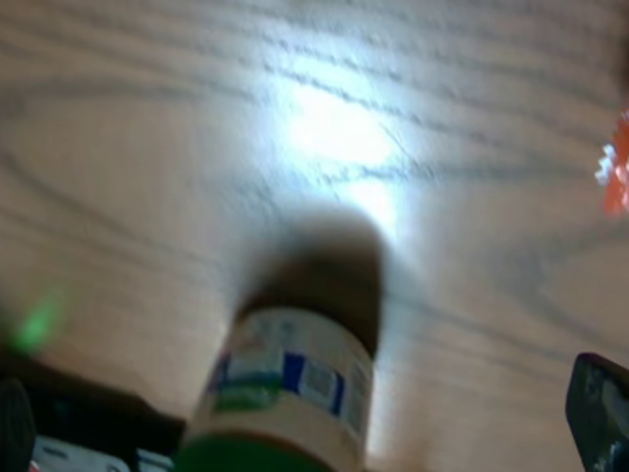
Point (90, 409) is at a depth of 0.296 meters.
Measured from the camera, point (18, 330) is 0.269 meters away.
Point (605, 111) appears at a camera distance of 0.147 meters.
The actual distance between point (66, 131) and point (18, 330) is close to 0.137 meters.
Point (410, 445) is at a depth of 0.261 meters.
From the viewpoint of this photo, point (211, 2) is 0.148 meters away.
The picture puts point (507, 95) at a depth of 0.149 meters.
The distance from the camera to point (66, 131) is 0.185 meters.
